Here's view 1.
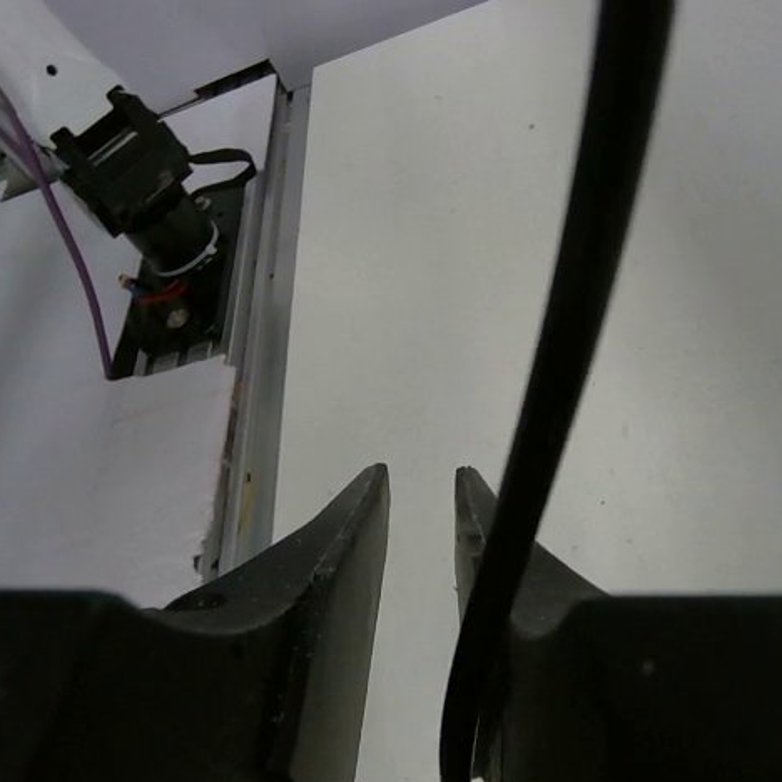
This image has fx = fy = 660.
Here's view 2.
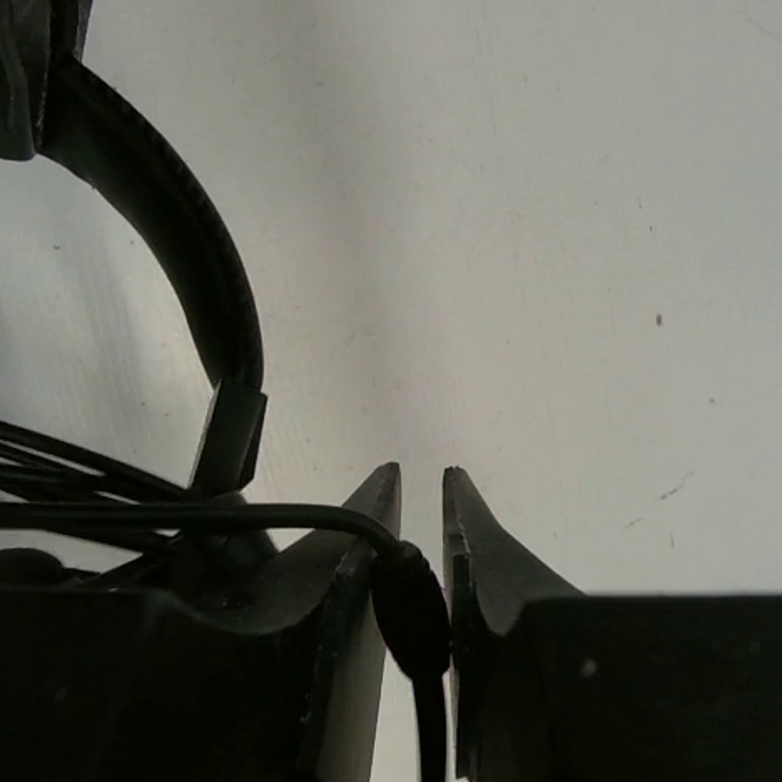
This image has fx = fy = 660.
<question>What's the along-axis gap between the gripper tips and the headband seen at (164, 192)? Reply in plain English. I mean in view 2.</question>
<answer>Something like 4.1cm.</answer>
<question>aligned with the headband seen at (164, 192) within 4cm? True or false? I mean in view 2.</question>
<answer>false</answer>
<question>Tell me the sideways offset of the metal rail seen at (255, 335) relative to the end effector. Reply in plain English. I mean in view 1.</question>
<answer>It comes to 14.6cm left.</answer>
